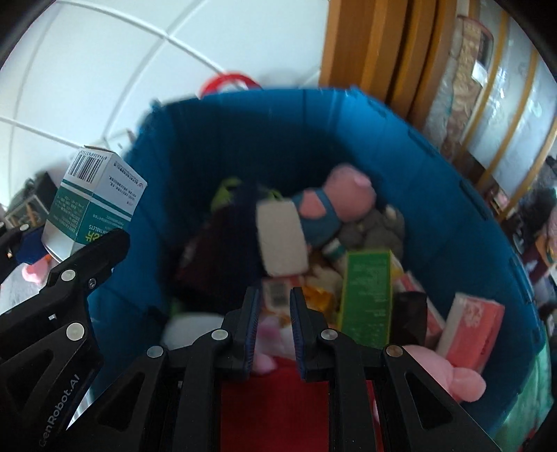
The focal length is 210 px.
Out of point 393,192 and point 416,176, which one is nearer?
point 416,176

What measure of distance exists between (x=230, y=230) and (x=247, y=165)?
0.245 meters

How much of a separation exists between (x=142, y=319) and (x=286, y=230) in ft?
0.575

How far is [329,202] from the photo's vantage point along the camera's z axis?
0.332m

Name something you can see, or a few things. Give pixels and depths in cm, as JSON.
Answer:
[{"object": "blue bin", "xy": [434, 167], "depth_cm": 22.4}, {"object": "green box", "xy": [365, 291], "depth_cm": 19.5}]

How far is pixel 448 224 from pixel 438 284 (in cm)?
9.0

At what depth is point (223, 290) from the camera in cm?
19.4

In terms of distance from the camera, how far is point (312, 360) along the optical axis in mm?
68

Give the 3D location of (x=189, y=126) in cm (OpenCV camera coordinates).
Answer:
(-15.9, -20.8, 33.9)

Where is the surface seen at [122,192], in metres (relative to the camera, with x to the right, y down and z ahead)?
(-0.075, -0.022, 0.085)

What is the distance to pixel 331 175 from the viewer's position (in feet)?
1.212

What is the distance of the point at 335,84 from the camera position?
0.486 m

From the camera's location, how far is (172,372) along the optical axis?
0.062 meters

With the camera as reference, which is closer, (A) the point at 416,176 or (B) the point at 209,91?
(A) the point at 416,176

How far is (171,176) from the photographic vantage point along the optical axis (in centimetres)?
29.5

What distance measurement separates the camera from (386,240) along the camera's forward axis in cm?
30.1

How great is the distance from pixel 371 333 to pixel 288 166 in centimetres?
39.0
